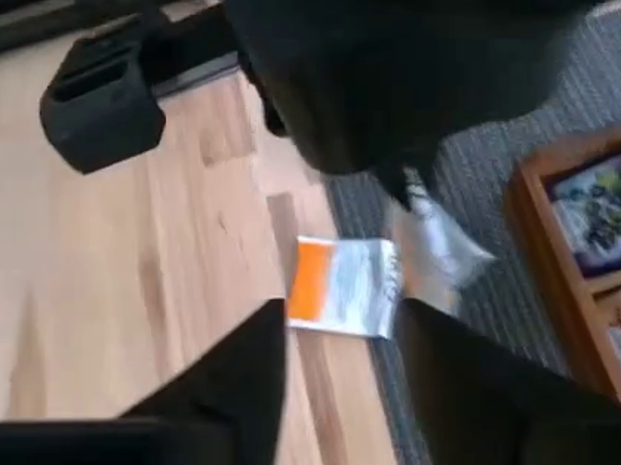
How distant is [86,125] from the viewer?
12.0 centimetres

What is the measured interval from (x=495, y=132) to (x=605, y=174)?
8.9 cm

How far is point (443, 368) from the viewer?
80mm

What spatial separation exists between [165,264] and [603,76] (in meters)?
0.351

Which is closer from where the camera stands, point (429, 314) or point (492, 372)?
point (492, 372)

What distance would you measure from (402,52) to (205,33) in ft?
0.268

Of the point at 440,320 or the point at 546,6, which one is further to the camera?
the point at 440,320

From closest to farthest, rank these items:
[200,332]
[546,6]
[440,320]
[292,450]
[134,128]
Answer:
[546,6], [440,320], [134,128], [292,450], [200,332]

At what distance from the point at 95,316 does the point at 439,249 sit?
282mm

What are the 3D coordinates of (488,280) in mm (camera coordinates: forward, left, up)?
(315, -116, -32)

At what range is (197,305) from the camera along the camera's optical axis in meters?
0.337

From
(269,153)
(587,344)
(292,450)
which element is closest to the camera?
(587,344)

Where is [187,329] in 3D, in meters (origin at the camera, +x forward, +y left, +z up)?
(0.333, 0.086, -0.068)

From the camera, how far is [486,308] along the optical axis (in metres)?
0.309

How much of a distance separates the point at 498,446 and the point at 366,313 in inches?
9.96

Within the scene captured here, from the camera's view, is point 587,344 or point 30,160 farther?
point 30,160

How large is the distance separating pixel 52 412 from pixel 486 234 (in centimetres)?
32.3

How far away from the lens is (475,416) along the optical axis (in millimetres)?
70

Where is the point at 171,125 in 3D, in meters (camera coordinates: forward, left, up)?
(0.394, 0.115, 0.089)

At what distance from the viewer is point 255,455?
0.229 feet

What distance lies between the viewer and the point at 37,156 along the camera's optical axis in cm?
40.4

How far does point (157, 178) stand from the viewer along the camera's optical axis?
37.8cm

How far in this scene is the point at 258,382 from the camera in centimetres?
7.0
